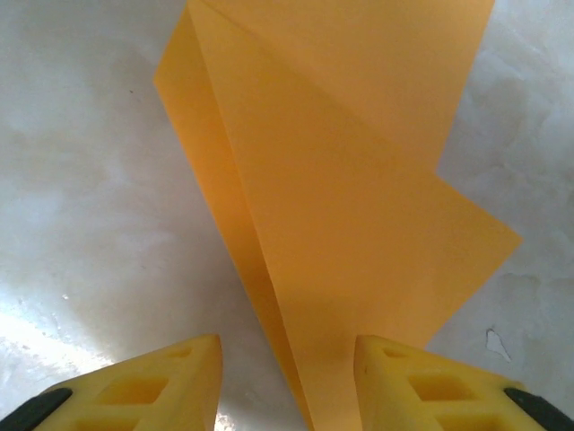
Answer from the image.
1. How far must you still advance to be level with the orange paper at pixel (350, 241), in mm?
35 millimetres
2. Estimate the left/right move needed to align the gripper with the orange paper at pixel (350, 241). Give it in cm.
2.1 centimetres to the right
